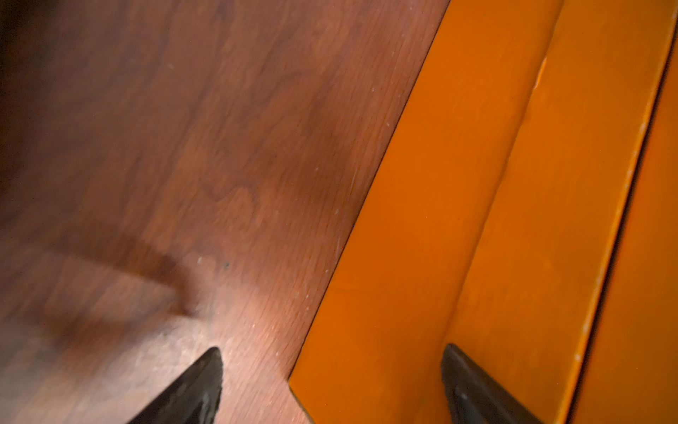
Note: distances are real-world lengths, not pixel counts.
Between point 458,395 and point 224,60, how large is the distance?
0.485 feet

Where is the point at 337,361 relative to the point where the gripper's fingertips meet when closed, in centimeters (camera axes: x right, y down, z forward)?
(0.1, 2.3, 3.4)

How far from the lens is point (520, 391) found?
7.8 centimetres

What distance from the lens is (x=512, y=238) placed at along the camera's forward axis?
0.096m

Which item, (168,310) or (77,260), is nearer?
(77,260)

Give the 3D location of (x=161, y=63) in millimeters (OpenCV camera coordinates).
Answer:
(-62, -52, 86)

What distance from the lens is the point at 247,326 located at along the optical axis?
4.96 inches

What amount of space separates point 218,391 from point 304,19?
0.515 ft

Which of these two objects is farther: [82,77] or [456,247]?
[456,247]

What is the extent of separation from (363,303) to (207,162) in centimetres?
10.1

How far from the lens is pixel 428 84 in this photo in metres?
0.162

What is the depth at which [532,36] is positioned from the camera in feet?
0.406

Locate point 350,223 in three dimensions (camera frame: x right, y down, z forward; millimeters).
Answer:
(11, 5, 161)

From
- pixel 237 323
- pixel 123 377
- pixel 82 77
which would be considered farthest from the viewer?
pixel 237 323

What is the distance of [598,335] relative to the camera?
7.5 cm

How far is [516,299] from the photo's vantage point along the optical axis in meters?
0.088

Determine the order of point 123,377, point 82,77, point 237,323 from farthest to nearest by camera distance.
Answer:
1. point 237,323
2. point 123,377
3. point 82,77

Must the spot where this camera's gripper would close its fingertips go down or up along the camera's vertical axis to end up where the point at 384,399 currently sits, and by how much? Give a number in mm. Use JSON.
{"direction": "down", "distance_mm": 25}

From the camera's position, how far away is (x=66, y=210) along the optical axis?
7.7 centimetres

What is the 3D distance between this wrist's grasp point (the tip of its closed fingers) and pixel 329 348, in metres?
0.044

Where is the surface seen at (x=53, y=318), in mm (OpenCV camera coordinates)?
(-95, 32, 80)

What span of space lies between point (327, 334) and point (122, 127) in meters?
0.130

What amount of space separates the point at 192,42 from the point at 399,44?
13.0 centimetres

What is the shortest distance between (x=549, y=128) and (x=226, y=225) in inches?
5.84

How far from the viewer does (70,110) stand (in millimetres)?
74

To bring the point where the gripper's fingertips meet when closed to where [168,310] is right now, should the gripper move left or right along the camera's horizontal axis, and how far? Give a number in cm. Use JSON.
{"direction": "left", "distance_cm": 7.1}

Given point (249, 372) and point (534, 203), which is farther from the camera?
point (249, 372)
